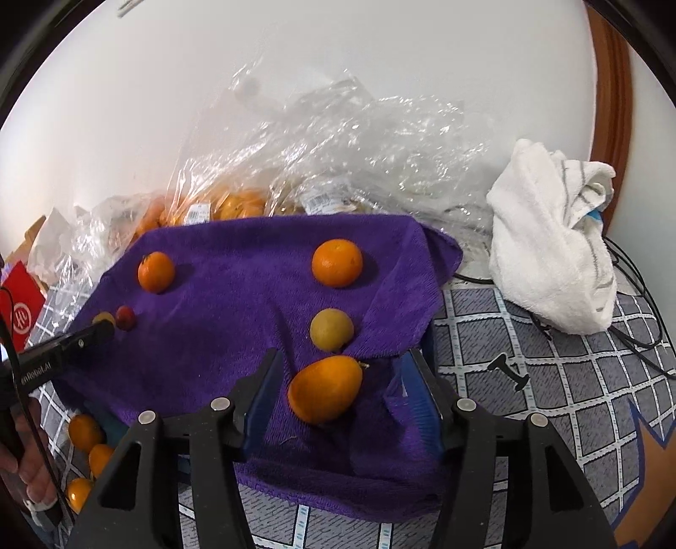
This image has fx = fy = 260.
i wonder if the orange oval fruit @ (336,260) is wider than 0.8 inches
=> Yes.
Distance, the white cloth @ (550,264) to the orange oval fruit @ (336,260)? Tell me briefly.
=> About 6.2 inches apart.
